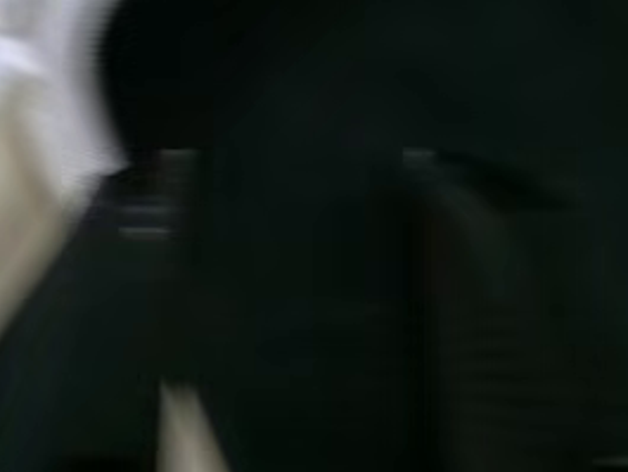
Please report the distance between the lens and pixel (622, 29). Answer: 10.5 cm
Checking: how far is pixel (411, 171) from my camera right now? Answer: 10.2 cm
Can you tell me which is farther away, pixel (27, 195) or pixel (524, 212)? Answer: Pixel (27, 195)
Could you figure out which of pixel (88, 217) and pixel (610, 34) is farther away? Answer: Pixel (610, 34)
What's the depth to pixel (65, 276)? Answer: 7.3 cm
